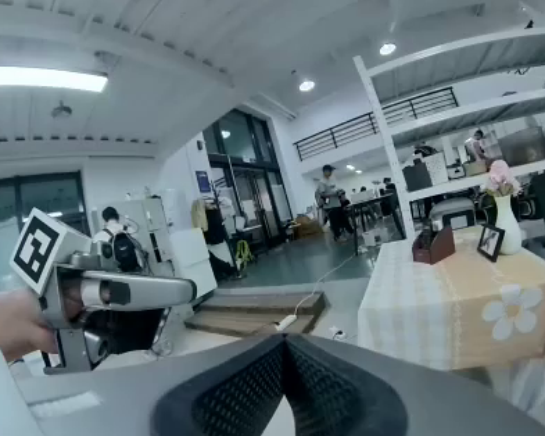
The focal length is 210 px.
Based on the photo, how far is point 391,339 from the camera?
513 mm

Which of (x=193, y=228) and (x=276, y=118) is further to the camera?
(x=276, y=118)

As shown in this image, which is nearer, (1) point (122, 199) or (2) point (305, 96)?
(1) point (122, 199)

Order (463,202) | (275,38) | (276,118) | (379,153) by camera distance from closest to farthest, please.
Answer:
(463,202), (275,38), (379,153), (276,118)

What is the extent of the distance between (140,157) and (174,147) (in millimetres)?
568

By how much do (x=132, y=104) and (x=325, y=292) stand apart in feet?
10.38

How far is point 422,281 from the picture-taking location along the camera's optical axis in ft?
1.90

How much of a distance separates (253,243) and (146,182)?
2.75 meters

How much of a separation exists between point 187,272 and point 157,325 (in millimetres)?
3027

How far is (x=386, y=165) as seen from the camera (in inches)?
235.89

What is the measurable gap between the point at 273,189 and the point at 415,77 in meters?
5.26

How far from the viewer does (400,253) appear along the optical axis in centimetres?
93.8

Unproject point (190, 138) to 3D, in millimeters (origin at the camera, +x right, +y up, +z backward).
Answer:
(-1270, 1240, -3095)

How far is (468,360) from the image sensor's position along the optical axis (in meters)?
0.38

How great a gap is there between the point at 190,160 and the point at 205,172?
0.40 m

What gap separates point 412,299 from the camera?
0.50 meters

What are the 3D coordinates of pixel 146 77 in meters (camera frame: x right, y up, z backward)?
(-1.328, 1.479, -1.828)

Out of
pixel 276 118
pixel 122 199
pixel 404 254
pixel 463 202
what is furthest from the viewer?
pixel 276 118

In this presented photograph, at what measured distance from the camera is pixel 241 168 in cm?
557.6

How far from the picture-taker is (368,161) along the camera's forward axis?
6271mm

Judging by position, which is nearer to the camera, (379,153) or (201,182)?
(201,182)

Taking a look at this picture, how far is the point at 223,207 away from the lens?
4086mm

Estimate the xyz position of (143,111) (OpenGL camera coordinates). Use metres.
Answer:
(-1.677, 1.386, -2.387)
